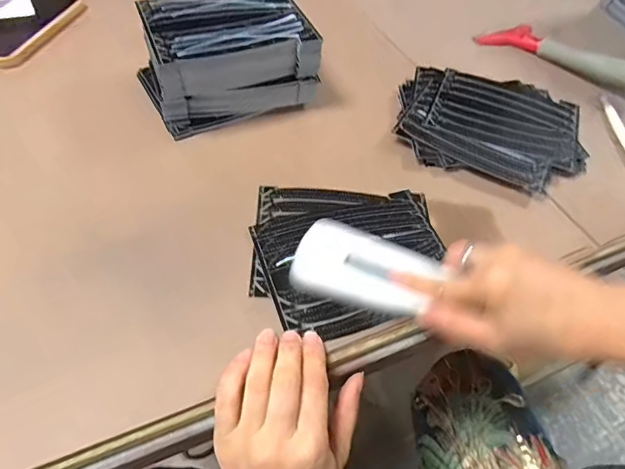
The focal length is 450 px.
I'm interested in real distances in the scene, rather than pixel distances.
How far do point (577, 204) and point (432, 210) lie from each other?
0.149 meters

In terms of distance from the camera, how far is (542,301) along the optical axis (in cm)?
27.7

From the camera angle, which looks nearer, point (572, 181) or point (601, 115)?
point (572, 181)

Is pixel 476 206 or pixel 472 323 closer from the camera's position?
pixel 472 323

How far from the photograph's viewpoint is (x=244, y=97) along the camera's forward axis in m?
0.473

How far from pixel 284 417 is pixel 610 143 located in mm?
468

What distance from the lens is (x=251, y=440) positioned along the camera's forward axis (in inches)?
11.30

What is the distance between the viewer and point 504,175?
1.474 feet

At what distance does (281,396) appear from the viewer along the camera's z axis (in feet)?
0.940

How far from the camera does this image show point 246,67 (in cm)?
44.7

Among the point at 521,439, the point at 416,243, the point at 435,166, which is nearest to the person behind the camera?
the point at 416,243

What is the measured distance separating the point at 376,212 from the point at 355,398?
16.8 centimetres

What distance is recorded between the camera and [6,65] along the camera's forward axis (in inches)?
20.00

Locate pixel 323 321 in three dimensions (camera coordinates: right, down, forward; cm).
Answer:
(0.8, 6.6, 34.3)

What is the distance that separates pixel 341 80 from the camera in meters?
0.533

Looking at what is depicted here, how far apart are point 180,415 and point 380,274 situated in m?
0.171

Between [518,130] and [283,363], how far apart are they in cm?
36.6

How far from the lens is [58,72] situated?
522mm

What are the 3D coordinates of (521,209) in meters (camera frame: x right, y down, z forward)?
(0.202, -0.024, 0.434)

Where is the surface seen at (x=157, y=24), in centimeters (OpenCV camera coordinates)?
(-14.9, -20.3, 43.6)

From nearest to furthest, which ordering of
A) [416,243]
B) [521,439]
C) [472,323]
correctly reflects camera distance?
[472,323], [416,243], [521,439]

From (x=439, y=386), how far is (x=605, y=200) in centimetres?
31.1

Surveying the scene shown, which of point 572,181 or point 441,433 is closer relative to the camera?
point 572,181
